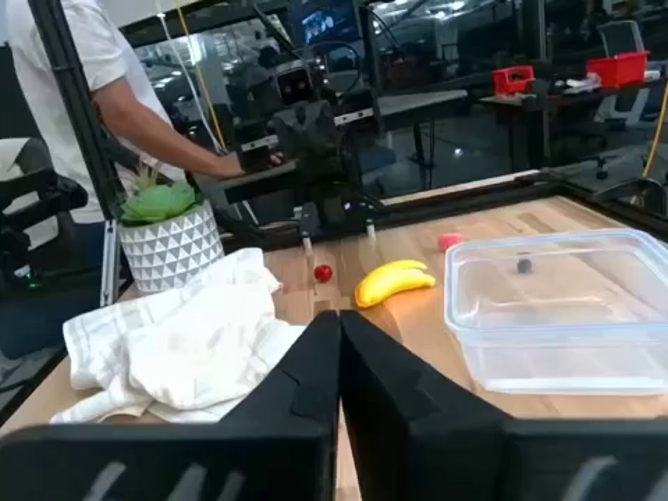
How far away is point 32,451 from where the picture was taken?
3.3cm

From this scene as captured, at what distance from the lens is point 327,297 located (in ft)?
1.84

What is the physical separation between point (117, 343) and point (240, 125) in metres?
0.29

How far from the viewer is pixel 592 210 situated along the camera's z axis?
2.158 ft

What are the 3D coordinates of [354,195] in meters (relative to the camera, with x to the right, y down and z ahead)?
(0.032, -0.092, 0.762)

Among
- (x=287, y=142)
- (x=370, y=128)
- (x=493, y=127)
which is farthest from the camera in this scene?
(x=493, y=127)

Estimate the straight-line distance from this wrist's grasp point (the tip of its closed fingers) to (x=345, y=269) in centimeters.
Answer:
51.9

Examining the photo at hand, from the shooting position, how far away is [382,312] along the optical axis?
0.50 metres

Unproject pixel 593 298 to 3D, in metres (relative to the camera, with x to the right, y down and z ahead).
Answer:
(0.249, 0.046, 0.452)

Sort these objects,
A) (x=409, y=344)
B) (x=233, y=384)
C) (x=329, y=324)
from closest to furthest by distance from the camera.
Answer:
(x=329, y=324), (x=233, y=384), (x=409, y=344)

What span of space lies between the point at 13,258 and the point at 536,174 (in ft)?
3.15

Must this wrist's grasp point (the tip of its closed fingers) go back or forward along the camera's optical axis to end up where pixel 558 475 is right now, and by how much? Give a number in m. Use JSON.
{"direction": "back", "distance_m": 0.072}

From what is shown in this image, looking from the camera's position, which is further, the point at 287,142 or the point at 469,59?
the point at 469,59

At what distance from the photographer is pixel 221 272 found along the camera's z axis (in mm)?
499

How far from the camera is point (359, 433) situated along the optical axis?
84 millimetres

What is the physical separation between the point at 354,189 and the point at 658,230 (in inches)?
16.04

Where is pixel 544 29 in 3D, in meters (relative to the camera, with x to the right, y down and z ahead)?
(1.227, -1.293, 2.724)

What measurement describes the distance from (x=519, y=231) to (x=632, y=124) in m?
2.98

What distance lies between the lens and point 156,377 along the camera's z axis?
15.11 inches

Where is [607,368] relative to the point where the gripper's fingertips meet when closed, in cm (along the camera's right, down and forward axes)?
(19.3, 6.6, 22.6)

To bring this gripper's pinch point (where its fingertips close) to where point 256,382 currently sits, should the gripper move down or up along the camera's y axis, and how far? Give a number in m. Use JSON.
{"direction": "down", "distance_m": 0.098}

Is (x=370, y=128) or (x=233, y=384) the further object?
(x=370, y=128)

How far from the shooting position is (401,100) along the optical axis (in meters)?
1.28

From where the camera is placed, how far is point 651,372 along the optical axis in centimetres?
32.9

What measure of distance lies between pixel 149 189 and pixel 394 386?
592 millimetres

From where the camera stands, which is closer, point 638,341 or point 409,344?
point 638,341
